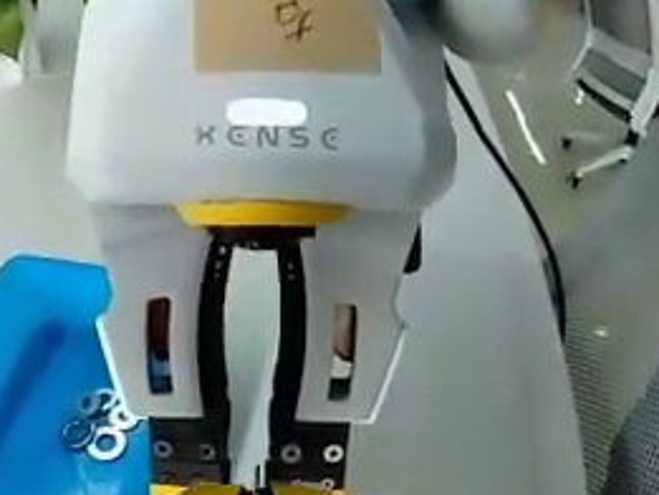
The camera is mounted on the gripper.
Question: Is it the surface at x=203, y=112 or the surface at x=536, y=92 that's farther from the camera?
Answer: Given the surface at x=203, y=112 and the surface at x=536, y=92, the farther one from the lens is the surface at x=536, y=92.

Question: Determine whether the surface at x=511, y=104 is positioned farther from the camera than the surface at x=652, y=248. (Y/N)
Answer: Y

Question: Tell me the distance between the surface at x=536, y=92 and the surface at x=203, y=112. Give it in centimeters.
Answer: The actual distance between the surface at x=536, y=92 and the surface at x=203, y=112 is close to 305 cm.

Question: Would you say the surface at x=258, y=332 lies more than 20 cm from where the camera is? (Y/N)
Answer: Y

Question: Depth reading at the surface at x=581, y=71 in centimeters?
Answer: Along the camera's viewing axis, the surface at x=581, y=71 is 185 cm out.

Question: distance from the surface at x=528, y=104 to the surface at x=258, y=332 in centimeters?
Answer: The real-world distance between the surface at x=528, y=104 and the surface at x=258, y=332 is approximately 268 cm.

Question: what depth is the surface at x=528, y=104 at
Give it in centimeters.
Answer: From the viewpoint of this photo, the surface at x=528, y=104 is 261 cm away.

